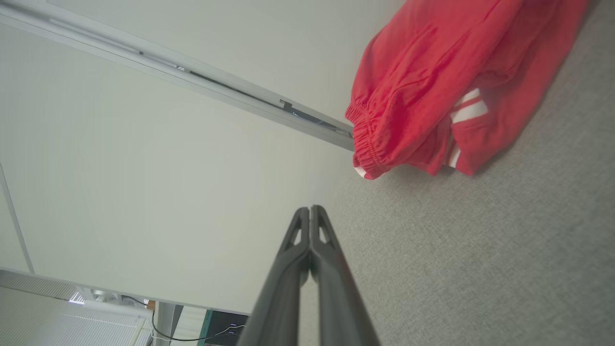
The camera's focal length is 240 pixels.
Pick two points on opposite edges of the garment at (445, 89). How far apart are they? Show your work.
Real size ~ 15.7 cm
Opposite edges: (352, 89), (546, 89)
Size in pixels = 546 - 352 = 194 px
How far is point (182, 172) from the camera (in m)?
0.73
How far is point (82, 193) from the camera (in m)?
0.74
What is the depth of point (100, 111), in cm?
62.1
